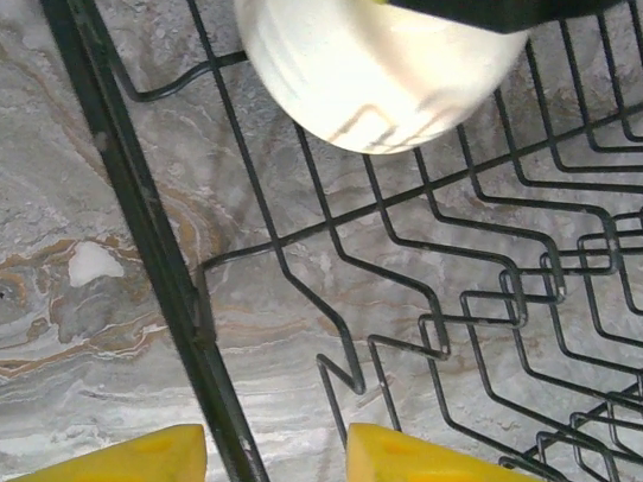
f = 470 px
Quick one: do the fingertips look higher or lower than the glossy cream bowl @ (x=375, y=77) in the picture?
In the picture, the fingertips appear lower than the glossy cream bowl @ (x=375, y=77).
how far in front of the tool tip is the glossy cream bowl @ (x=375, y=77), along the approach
Along where the gripper points, the separation between its tips and the glossy cream bowl is 9.0 centimetres.
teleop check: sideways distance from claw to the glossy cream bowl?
To line the gripper up with the glossy cream bowl, it needs to move 3.1 centimetres to the right.
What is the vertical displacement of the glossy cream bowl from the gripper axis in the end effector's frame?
In the eye-in-hand camera, the up/down gap between the gripper's aim and the glossy cream bowl is 6.5 centimetres up.
